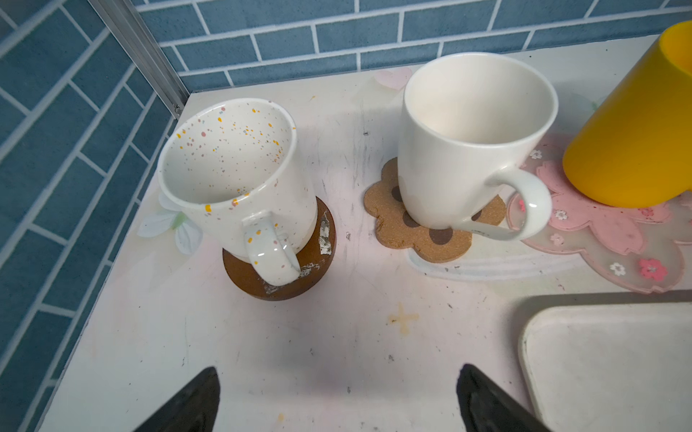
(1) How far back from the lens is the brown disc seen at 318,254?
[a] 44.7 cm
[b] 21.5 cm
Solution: [b] 21.5 cm
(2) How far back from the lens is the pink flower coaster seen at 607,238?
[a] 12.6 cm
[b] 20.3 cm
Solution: [b] 20.3 cm
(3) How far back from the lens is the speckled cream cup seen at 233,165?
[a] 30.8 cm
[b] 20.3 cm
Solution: [b] 20.3 cm
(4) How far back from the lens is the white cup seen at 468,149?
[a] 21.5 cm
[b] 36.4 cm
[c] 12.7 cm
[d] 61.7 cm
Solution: [c] 12.7 cm
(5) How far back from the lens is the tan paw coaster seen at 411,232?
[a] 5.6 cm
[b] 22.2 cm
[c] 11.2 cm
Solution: [b] 22.2 cm
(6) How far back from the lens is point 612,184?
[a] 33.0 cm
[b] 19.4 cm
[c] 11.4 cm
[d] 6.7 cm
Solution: [b] 19.4 cm
